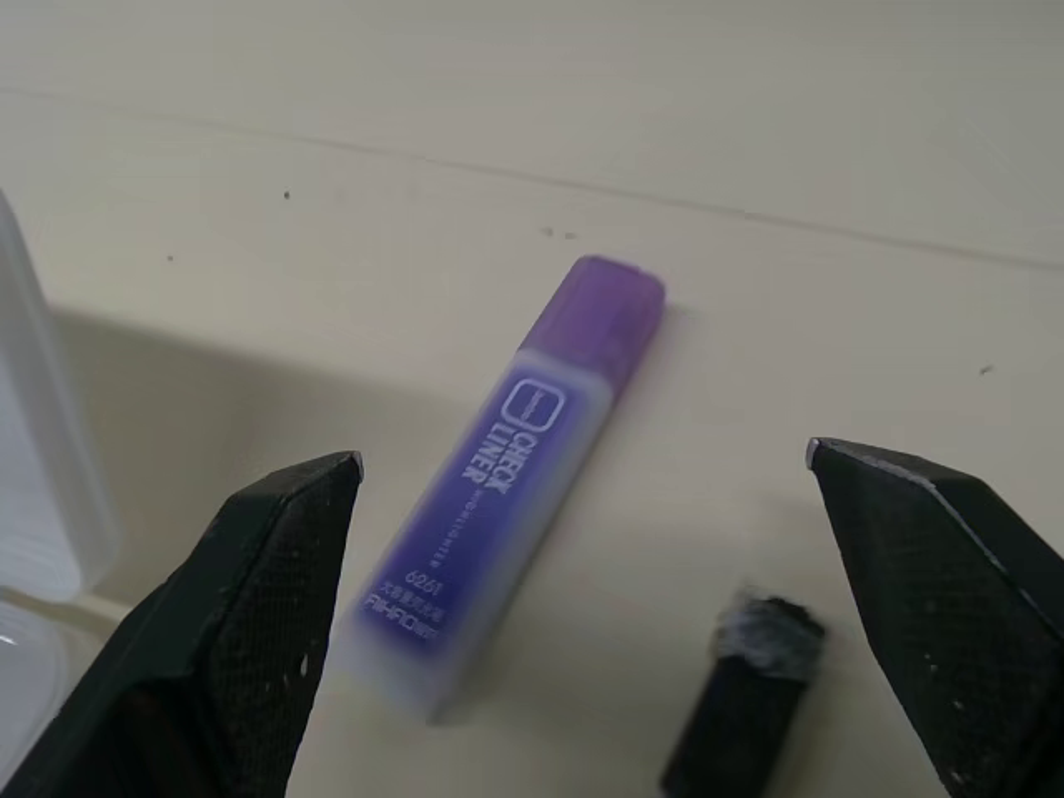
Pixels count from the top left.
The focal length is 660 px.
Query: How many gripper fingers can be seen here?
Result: Two gripper fingers can be seen.
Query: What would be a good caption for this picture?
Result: A purple highlighter lies on a pale surface between dark gripper fingers.
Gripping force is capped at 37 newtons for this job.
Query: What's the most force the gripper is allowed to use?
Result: The gripper may use at most 37 newtons.
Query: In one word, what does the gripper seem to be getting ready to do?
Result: Grasping
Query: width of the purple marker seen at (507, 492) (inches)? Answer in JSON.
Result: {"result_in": 1.0}
